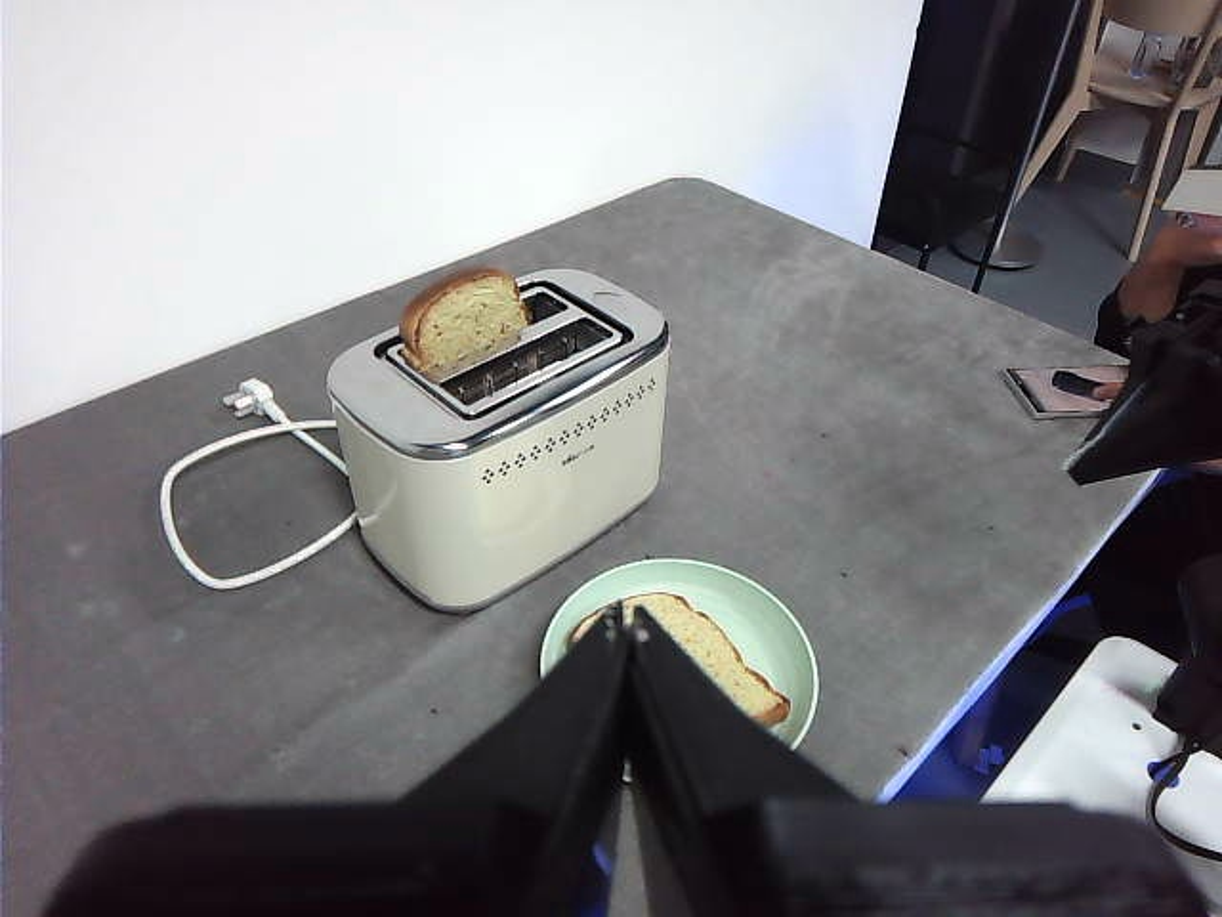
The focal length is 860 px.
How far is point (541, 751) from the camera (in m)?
0.087
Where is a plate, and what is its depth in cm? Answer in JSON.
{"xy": [770, 639], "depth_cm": 65.7}
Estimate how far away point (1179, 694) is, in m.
0.611
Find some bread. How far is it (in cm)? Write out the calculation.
Location: (468, 316)
Edges: (404, 346), (518, 293)
Apparent span = sqrt((518 - 404)^2 + (346 - 293)^2) = 126 px
Real span: about 9.5 cm
Depth = focal length * real span / apparent span = 860 * 9.5 / 126 = 64.8 cm
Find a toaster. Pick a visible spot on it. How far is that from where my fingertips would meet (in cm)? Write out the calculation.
Where the fingertips would meet: pixel (624, 634), depth: about 13.3 cm
Toaster: pixel (489, 469), depth: about 58.0 cm
Forward = object depth - fingertip depth = 58.0 - 13.3 = 44.7 cm
Right of the fingertips: about -9.1 cm
Down from the fingertips: about -2.1 cm
Total distance = sqrt(forward^2 + right^2 + down^2) = sqrt(44.7^2 + (-9.1)^2 + (-2.1)^2) = 45.7 cm
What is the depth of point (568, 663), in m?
0.108
